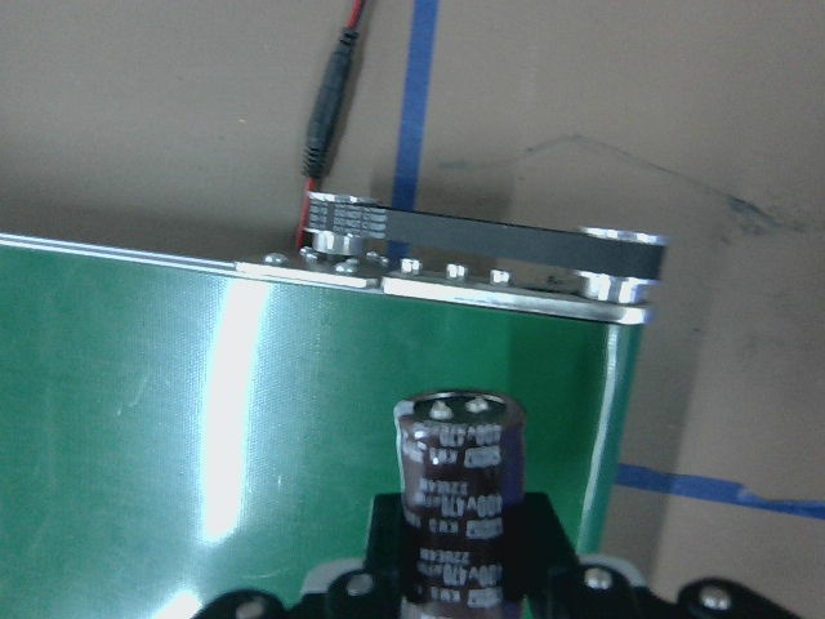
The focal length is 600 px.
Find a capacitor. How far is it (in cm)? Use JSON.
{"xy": [459, 437], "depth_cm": 12.9}
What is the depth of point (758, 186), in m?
0.225
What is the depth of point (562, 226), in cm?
24.0
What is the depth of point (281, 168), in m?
0.256
